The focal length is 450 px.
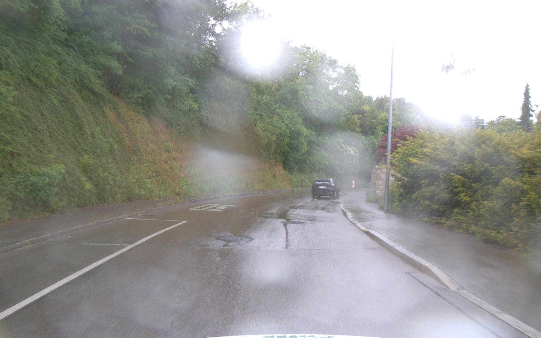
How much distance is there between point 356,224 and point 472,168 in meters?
4.26

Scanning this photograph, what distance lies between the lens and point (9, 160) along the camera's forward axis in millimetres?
10959

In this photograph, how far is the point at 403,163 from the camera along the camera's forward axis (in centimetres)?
1415

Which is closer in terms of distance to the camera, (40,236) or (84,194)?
(40,236)

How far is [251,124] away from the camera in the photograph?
43.3 m

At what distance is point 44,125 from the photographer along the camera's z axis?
1411cm

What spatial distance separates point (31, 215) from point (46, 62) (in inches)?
229

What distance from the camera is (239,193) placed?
102 ft

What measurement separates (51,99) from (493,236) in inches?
554

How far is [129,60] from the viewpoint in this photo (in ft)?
70.9

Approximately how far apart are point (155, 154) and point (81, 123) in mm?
7578

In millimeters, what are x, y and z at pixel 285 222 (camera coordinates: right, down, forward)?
(310, 1643, 13921)

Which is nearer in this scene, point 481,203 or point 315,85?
point 481,203

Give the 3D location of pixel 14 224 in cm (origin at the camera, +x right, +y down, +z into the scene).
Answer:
(-601, 129, 1051)

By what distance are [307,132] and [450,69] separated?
1691 centimetres

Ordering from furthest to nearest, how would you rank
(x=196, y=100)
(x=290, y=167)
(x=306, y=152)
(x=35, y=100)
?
(x=306, y=152) > (x=290, y=167) > (x=196, y=100) > (x=35, y=100)

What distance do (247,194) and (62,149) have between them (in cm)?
1870

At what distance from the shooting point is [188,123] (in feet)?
99.0

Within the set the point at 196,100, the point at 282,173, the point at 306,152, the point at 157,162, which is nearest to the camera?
the point at 157,162

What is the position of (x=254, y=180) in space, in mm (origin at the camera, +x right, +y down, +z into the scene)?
(-1827, 1181, 40819)

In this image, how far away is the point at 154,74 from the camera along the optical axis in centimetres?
2622

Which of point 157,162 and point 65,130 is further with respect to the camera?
point 157,162

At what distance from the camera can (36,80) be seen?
15.0 m
